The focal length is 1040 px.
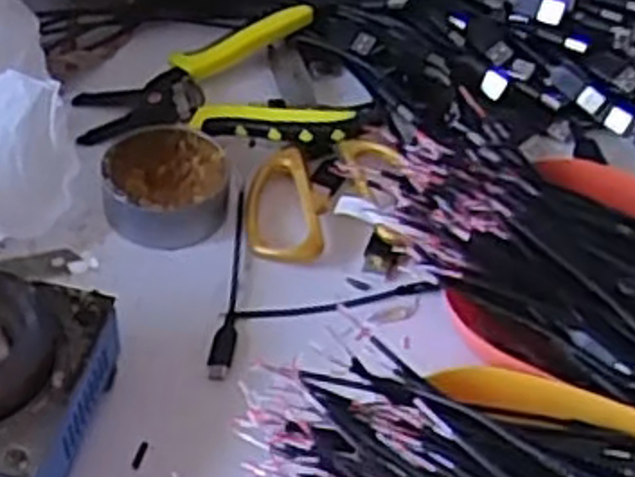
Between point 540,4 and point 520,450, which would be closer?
point 520,450

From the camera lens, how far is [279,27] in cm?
60.9

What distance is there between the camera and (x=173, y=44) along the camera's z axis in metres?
0.626

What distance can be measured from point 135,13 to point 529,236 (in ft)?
0.957

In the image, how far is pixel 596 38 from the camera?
1.963 feet

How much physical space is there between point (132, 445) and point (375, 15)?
0.305 meters

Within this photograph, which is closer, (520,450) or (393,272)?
(520,450)

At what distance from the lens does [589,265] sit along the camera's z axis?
45.4 centimetres

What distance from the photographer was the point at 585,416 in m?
0.425

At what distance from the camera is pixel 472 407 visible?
0.410 m

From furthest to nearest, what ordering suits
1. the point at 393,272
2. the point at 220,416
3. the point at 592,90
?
1. the point at 592,90
2. the point at 393,272
3. the point at 220,416

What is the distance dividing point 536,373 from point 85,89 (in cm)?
30.3

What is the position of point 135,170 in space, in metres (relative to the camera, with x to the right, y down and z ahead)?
(-0.094, -0.035, 0.532)

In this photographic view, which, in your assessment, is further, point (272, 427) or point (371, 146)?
point (371, 146)

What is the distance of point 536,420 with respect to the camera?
41.3 cm

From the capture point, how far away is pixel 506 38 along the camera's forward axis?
59.5 centimetres

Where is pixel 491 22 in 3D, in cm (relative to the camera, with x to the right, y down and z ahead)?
(10.0, -12.5, 60.7)

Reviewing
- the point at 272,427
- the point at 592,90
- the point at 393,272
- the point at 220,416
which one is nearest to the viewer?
the point at 272,427

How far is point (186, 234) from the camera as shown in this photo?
1.675 feet

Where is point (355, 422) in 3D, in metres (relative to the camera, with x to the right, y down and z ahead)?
(0.014, 0.069, 0.391)

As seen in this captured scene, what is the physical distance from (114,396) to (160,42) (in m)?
0.256

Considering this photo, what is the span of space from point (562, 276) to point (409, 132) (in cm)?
16.1

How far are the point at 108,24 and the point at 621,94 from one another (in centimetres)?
29.7
